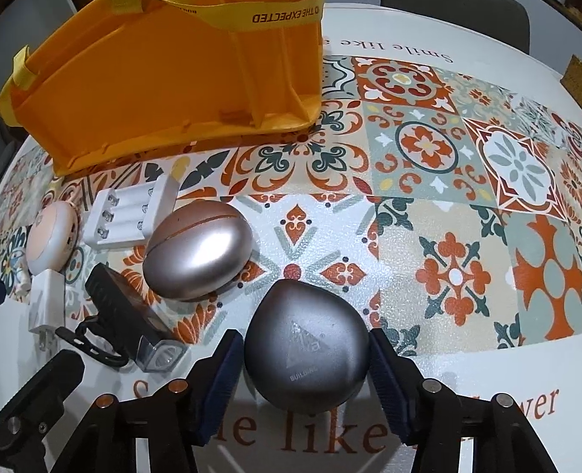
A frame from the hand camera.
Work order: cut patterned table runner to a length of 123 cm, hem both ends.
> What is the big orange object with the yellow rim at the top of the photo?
It is an open bin.
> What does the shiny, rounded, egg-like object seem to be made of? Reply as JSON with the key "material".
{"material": "metal"}
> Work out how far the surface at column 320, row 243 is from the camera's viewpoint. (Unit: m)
0.144 meters
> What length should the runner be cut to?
123 cm
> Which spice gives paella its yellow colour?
saffron
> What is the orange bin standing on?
a patterned runner
